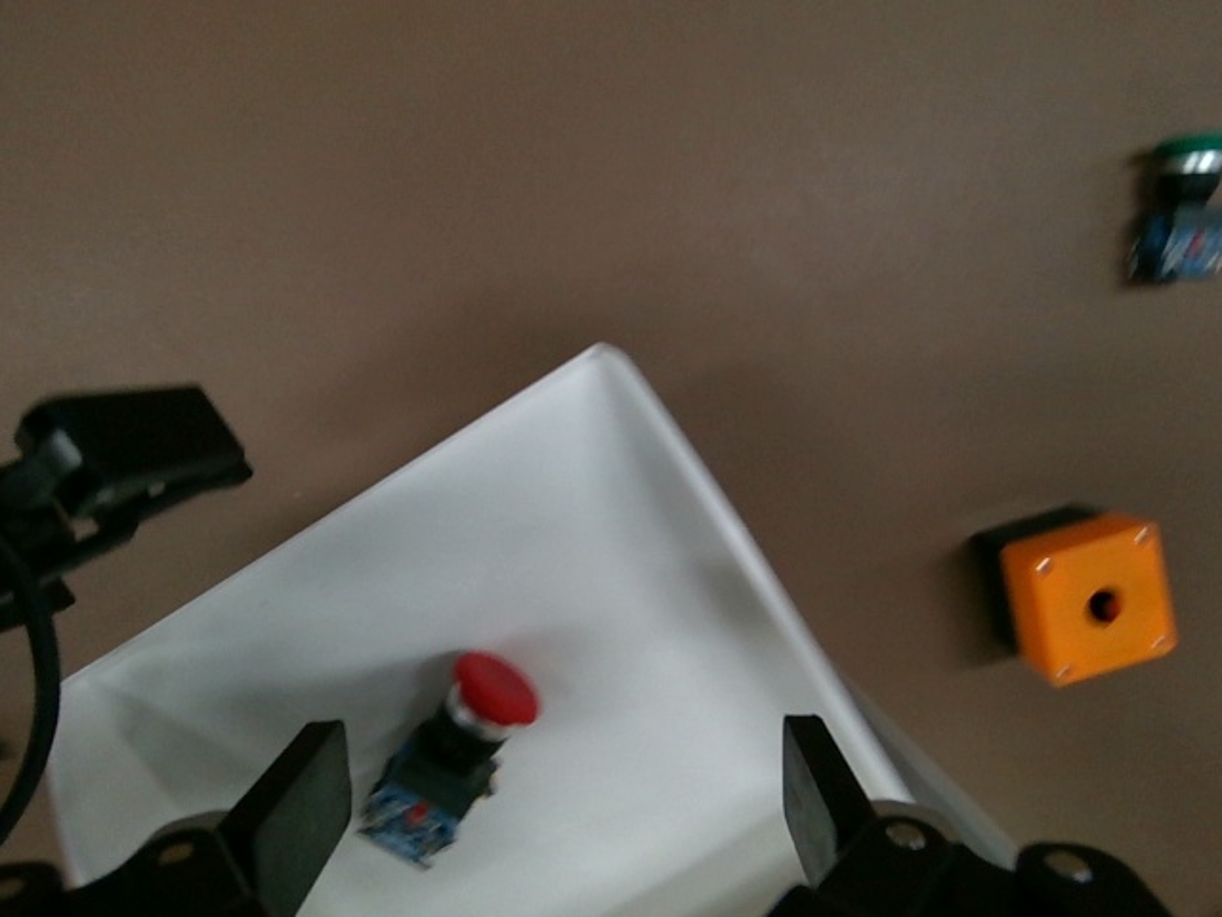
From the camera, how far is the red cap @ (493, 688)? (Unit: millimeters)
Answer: ~300 millimeters.
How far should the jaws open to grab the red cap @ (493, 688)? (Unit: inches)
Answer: ~1.0 inches.
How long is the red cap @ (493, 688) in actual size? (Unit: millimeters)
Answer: ~39 millimeters.
